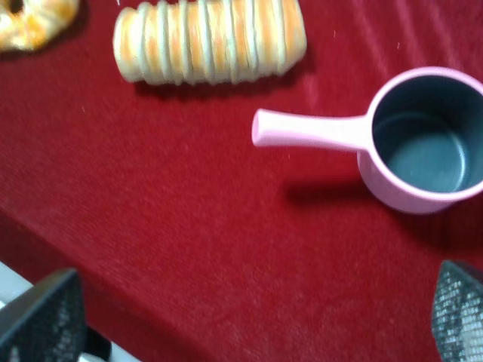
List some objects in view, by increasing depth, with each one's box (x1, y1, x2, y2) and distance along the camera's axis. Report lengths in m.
- striped bread roll: [113, 0, 306, 85]; 0.334 m
- pink saucepan: [252, 67, 483, 214]; 0.339 m
- striped bread roll: [0, 0, 80, 52]; 0.369 m

